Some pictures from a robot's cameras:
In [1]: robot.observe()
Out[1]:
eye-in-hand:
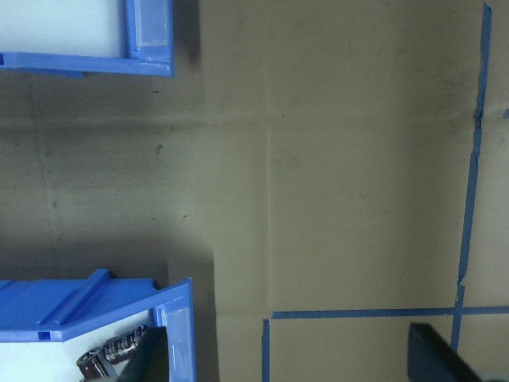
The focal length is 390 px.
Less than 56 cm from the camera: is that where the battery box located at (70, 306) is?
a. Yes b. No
a
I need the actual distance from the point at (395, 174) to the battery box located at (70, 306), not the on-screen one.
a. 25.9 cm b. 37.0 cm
b
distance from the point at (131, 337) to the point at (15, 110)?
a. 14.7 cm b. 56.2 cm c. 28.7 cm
c
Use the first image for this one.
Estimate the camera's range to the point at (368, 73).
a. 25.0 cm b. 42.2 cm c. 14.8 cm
b
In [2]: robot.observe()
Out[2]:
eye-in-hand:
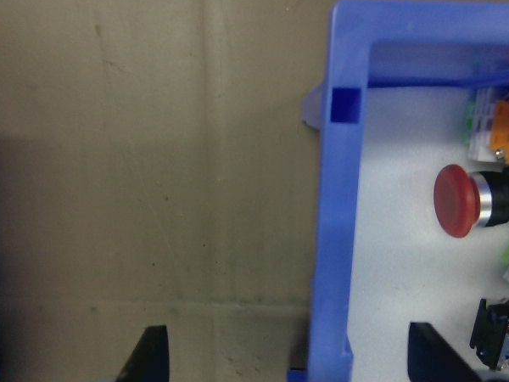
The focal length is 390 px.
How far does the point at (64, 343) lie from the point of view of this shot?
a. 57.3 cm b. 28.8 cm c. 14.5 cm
b
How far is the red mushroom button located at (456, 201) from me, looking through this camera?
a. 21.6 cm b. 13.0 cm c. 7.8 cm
a
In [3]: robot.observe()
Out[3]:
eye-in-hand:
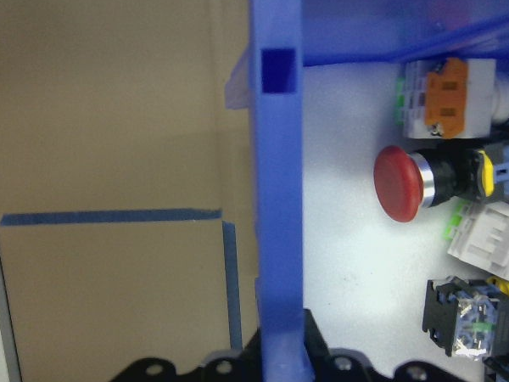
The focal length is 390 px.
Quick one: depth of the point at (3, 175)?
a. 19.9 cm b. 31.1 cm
b
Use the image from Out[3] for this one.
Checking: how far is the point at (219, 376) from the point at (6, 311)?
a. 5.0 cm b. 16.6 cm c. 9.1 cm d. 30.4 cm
d
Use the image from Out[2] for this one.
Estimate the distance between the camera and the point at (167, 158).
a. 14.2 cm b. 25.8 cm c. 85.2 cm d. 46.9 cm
b
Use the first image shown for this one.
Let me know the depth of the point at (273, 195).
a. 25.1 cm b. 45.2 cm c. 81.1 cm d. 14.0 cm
b
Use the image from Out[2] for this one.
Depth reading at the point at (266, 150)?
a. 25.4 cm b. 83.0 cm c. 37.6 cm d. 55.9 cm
a
